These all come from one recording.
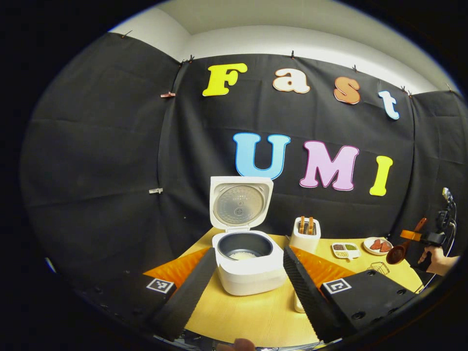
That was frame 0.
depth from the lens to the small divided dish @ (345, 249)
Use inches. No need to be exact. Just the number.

23

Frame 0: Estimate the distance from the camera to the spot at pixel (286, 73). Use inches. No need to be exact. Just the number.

31

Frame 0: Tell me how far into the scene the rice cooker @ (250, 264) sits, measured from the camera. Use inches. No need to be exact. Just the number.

15

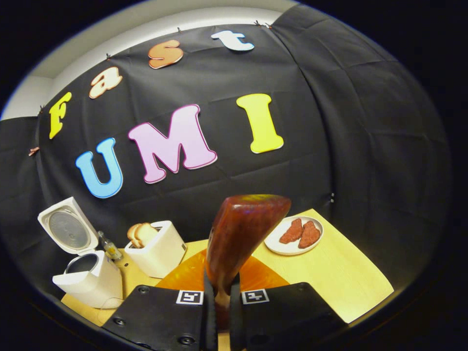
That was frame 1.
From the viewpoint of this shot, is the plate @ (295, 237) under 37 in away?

Yes.

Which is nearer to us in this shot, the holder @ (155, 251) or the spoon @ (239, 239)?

spoon

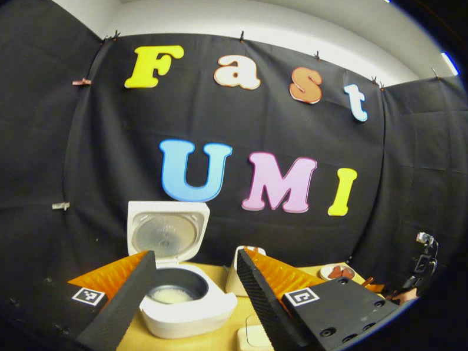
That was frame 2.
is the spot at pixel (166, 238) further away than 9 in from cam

Yes.

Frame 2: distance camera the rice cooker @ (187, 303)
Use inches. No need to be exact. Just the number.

14

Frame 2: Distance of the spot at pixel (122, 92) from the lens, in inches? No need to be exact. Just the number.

30

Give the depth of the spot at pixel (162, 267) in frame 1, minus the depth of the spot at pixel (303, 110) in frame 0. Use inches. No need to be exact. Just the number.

-16

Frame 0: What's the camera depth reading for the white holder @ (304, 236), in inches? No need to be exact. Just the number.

22

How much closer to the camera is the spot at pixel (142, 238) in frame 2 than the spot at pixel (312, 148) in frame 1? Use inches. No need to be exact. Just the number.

9

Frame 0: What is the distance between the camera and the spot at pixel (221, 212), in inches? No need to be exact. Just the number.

23

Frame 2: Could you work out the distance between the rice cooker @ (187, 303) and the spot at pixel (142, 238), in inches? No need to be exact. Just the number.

10

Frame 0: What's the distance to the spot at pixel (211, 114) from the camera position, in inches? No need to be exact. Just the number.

36

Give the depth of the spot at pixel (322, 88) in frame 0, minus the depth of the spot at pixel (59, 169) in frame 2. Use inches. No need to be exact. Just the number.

4

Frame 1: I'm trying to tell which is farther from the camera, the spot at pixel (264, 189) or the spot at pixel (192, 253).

spot at pixel (264, 189)

